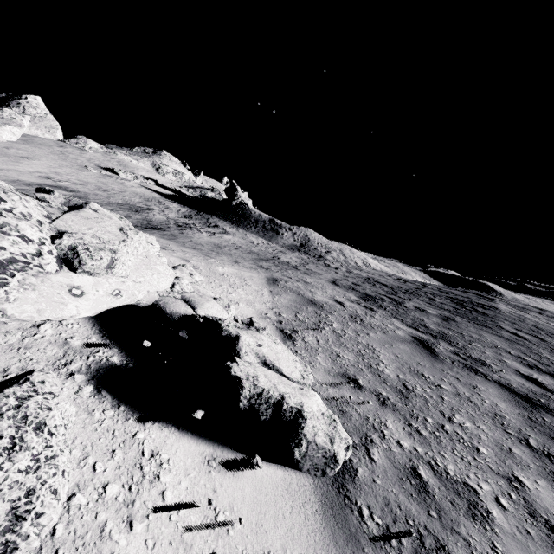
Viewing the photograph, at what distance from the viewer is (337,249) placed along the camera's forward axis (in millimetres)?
30266

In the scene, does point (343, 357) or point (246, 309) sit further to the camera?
point (246, 309)

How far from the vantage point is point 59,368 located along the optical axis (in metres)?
2.03

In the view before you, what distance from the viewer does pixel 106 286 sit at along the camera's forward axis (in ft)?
8.03

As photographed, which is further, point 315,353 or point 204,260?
point 204,260

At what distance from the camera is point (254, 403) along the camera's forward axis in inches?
84.5

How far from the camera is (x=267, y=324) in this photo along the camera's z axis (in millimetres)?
4777

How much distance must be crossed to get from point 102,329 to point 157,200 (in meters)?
31.6

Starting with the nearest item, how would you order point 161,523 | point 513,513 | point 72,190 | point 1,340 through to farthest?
1. point 161,523
2. point 1,340
3. point 513,513
4. point 72,190

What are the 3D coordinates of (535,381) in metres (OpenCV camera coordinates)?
(4.87, 1.97, 5.22)

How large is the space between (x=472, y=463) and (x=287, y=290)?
5100mm

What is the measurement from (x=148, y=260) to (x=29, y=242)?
120 cm

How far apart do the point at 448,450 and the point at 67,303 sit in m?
3.79

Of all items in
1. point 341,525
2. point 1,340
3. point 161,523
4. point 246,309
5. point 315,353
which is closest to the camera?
point 161,523

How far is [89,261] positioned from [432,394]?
444 centimetres

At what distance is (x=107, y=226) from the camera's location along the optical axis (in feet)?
9.66

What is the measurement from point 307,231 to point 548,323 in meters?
23.6

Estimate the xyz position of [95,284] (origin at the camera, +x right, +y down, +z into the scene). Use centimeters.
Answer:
(-154, 6, 235)

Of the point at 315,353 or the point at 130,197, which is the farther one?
the point at 130,197

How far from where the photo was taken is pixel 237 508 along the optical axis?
67.2 inches

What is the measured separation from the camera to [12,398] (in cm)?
131

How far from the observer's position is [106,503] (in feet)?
4.67

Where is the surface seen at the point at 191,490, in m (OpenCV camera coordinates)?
(-0.52, 1.29, 1.68)
